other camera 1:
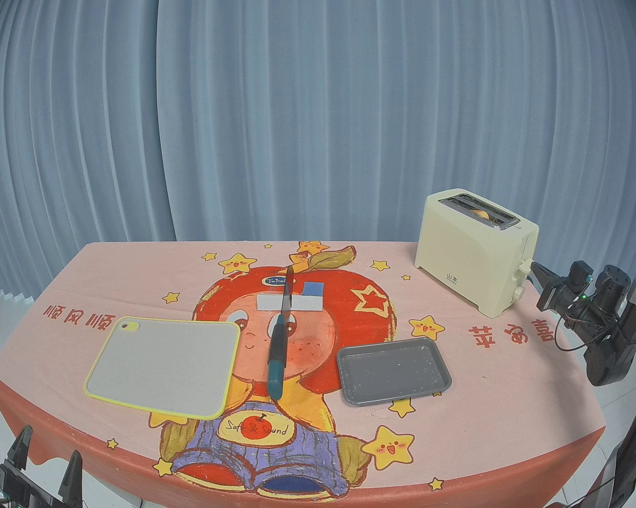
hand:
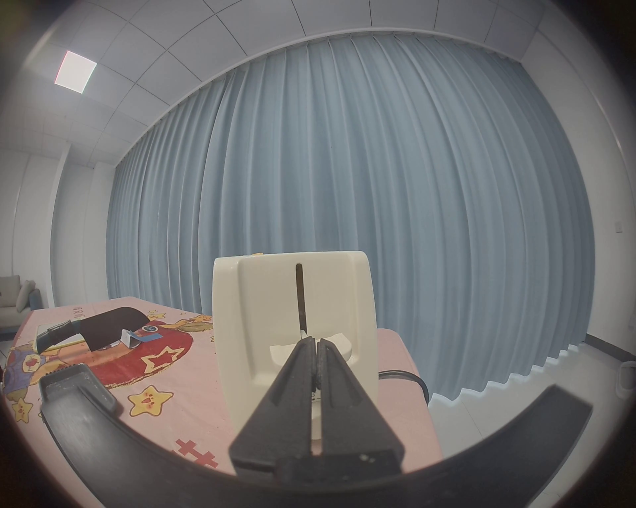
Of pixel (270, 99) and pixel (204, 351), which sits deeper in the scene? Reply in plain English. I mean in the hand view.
Of pixel (270, 99) and pixel (204, 351), the one sitting further away is pixel (270, 99).
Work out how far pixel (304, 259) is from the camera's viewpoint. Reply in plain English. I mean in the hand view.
The camera depth at pixel (304, 259) is 11.5 centimetres.
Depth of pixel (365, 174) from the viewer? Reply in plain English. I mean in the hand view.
The camera sees pixel (365, 174) at a depth of 76.9 centimetres.
